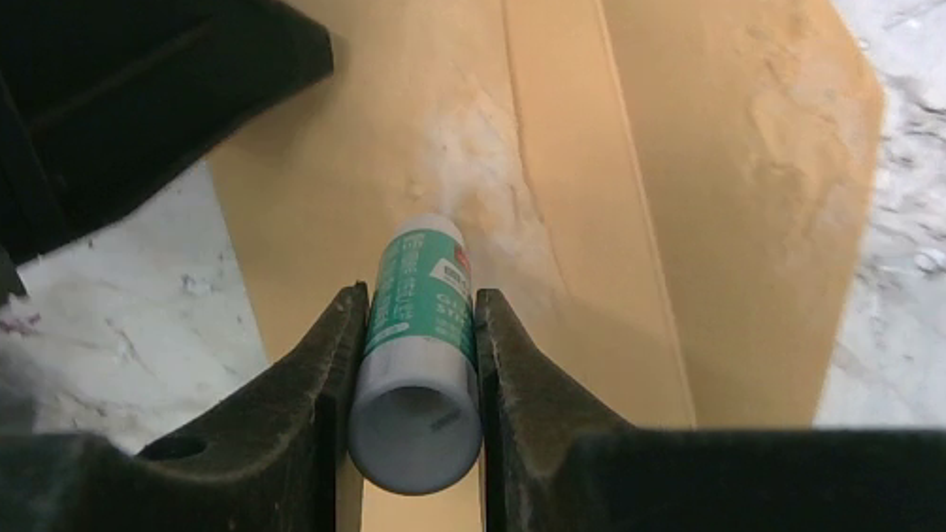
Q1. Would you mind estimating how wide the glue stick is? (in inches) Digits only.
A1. 0.7

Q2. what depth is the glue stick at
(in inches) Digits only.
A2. 4.3

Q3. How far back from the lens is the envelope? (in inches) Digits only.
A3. 7.3

